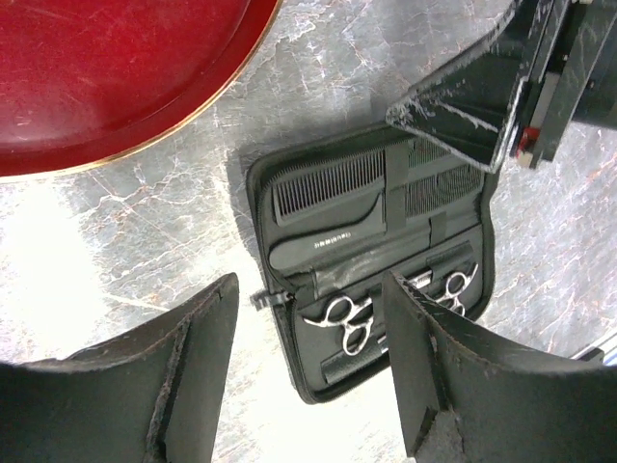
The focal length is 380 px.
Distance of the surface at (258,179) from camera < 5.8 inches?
No
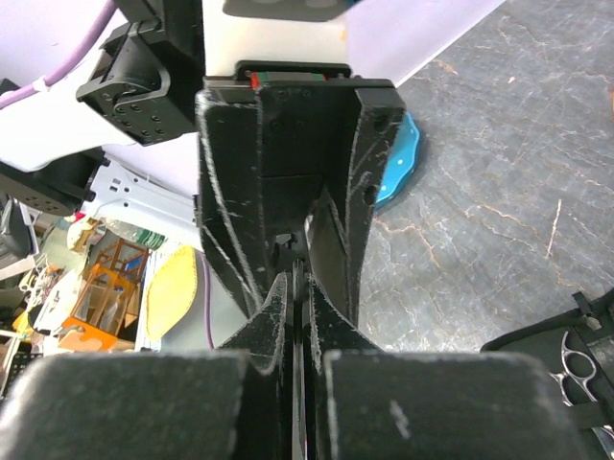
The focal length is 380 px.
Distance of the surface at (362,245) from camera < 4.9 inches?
No
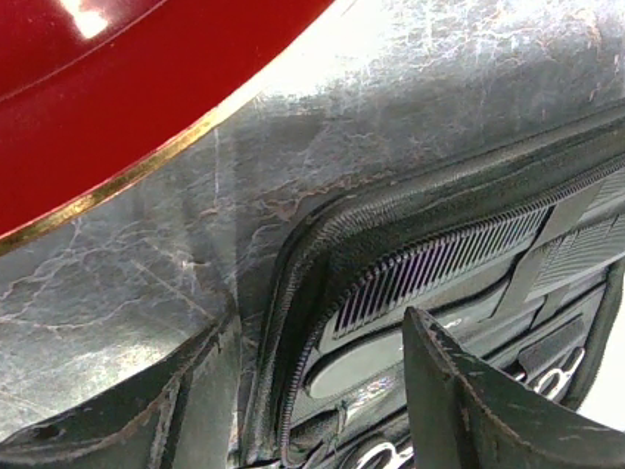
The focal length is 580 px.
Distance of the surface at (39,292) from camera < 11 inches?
Yes
